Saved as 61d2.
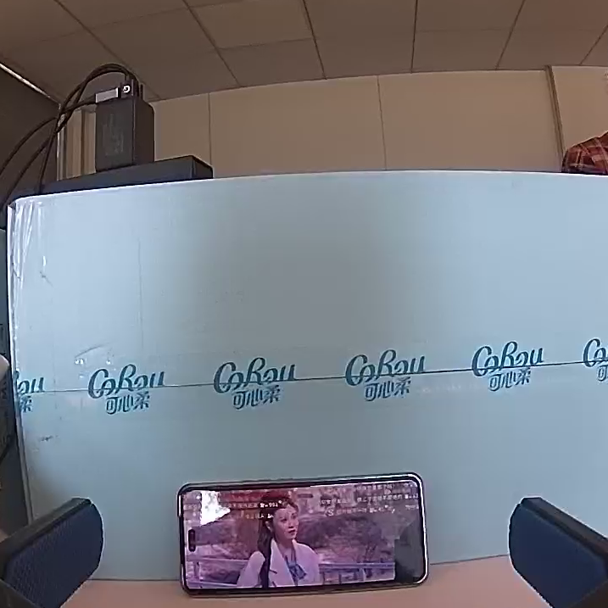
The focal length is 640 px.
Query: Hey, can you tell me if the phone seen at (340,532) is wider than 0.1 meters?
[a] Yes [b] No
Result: [b]
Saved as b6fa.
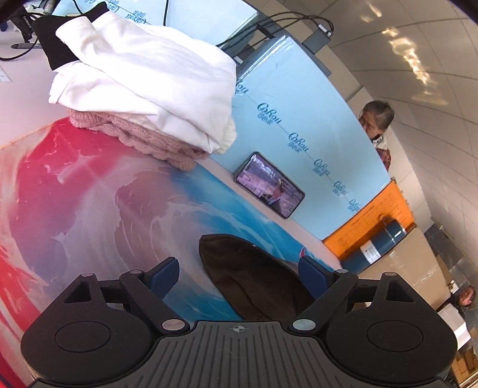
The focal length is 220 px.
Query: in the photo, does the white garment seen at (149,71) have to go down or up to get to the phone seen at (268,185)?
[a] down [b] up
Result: [a]
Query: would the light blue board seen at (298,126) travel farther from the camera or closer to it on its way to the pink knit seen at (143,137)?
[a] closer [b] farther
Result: [a]
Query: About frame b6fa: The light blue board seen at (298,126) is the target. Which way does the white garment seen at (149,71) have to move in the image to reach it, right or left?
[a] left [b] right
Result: [b]
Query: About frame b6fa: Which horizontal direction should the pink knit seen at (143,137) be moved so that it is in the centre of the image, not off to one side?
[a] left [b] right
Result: [b]
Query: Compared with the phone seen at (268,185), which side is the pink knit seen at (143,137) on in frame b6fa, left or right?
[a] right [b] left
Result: [b]
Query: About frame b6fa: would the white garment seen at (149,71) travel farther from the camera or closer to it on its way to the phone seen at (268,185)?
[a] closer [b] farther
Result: [b]
